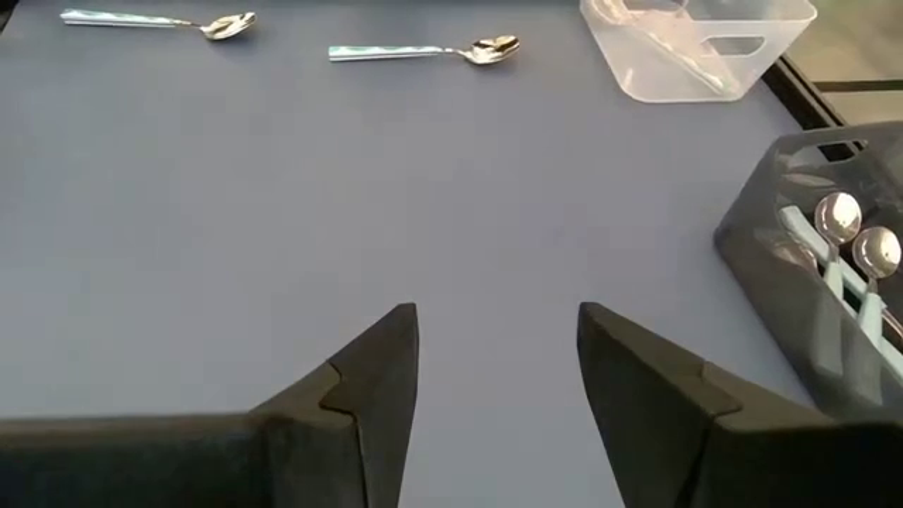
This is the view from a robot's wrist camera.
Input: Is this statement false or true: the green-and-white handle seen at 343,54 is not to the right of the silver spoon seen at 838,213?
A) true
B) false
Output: A
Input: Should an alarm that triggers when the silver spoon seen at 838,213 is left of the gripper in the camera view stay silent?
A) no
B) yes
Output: B
